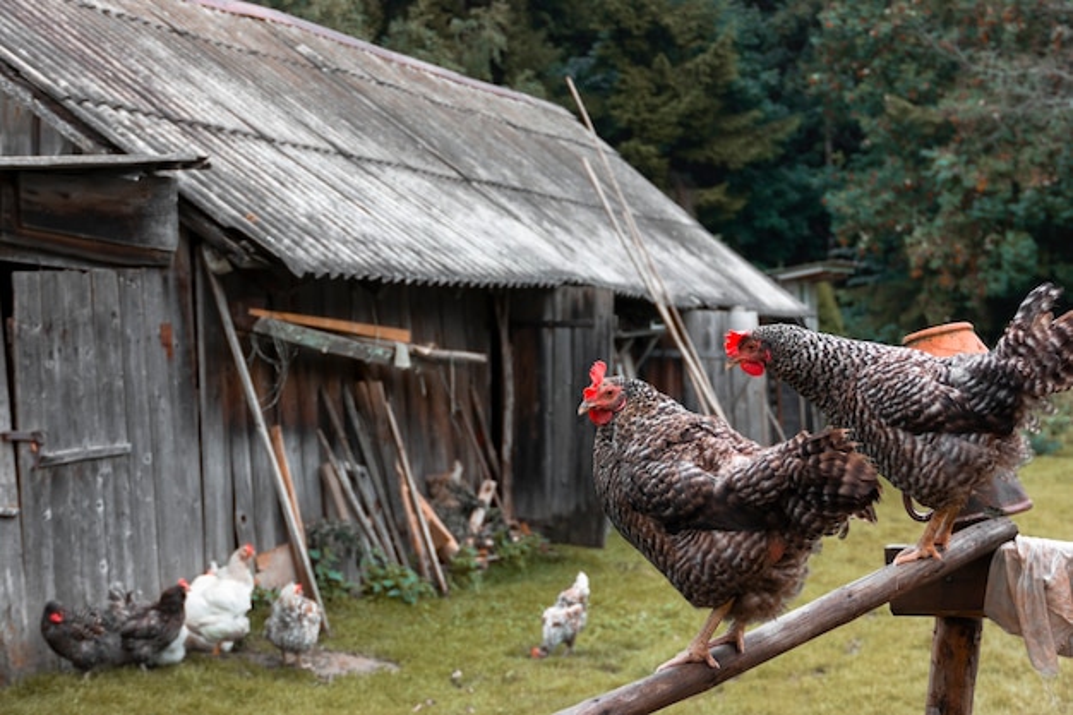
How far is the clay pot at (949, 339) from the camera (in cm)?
449.6
